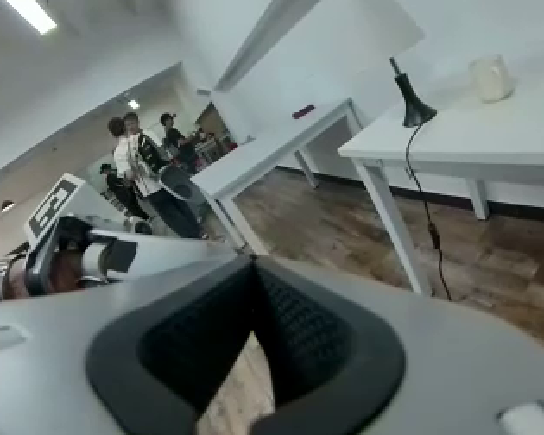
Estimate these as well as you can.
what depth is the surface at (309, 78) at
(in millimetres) It's roughly 1558 mm from the lens.
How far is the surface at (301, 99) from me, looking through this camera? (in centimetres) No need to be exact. That's 184 cm.
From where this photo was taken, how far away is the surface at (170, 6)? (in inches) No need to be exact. The camera is 93 in from the surface at (170, 6).
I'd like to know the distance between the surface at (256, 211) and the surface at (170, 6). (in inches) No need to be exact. About 110 in.
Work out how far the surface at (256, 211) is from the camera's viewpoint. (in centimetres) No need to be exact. Estimated at 275 cm.
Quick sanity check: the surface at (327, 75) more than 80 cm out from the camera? yes
